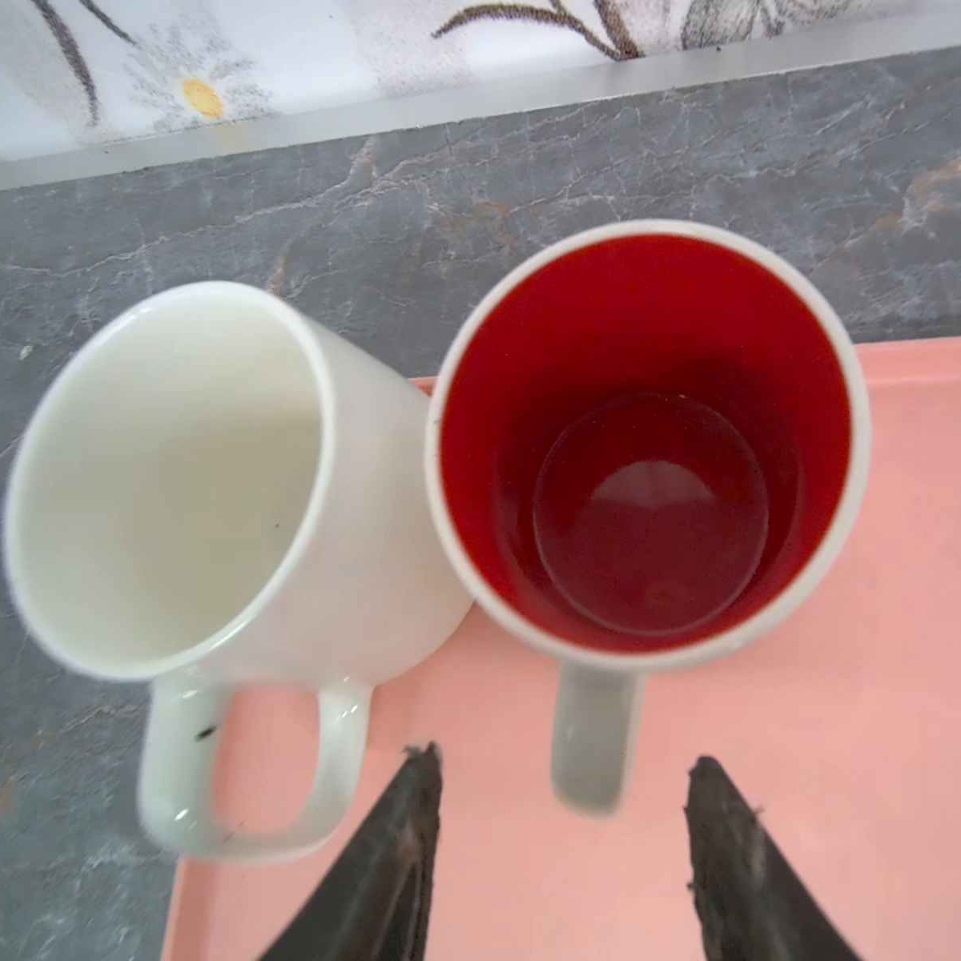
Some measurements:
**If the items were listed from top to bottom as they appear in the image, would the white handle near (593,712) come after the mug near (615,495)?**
Yes

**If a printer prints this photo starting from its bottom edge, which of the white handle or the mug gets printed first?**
The white handle

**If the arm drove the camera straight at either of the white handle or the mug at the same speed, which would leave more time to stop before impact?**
The mug

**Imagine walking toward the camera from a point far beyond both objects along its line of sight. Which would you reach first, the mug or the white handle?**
The mug

